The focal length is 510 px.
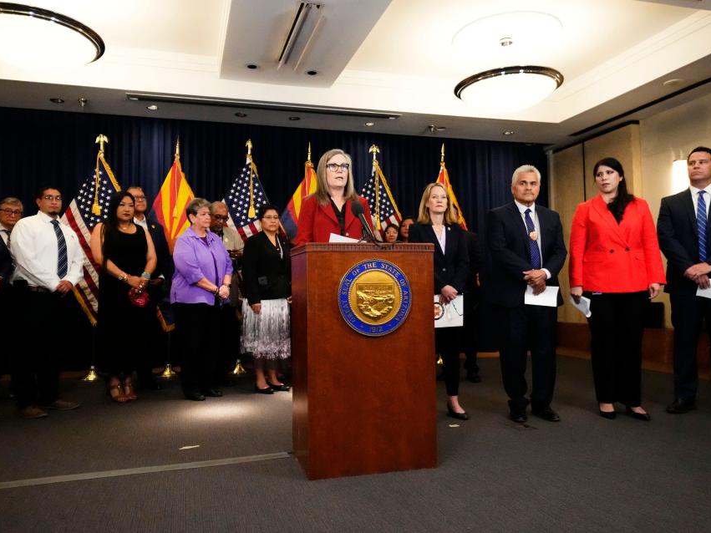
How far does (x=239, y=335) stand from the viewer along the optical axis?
5.53m

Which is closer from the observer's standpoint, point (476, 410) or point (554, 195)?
point (476, 410)

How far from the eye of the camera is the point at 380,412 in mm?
2210

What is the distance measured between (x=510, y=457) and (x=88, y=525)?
182 cm

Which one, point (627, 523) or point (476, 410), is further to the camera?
point (476, 410)

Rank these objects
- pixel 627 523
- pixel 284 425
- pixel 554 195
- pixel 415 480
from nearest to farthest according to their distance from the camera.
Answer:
pixel 627 523 < pixel 415 480 < pixel 284 425 < pixel 554 195

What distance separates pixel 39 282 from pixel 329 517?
8.92 feet

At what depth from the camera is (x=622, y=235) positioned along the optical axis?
10.8ft

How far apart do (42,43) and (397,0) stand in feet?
9.59

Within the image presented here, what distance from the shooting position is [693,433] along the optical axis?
2920 mm

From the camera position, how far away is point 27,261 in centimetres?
341

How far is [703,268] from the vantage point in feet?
11.1

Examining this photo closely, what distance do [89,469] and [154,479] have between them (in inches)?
15.3

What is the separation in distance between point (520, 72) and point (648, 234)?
2.25 meters

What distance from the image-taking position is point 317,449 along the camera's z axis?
2144mm

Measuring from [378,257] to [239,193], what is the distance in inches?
175

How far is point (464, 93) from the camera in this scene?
5.35m

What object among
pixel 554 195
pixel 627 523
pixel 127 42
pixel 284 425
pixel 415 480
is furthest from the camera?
pixel 554 195

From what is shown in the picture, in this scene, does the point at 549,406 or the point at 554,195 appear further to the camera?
the point at 554,195

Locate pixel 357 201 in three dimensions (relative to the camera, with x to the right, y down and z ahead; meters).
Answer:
(0.01, -0.28, 2.21)

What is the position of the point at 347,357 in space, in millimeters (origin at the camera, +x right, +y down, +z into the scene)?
(-32, 384, 2177)

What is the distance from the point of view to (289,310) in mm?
4395

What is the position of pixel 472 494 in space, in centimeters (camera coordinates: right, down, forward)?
(46, 89, 202)
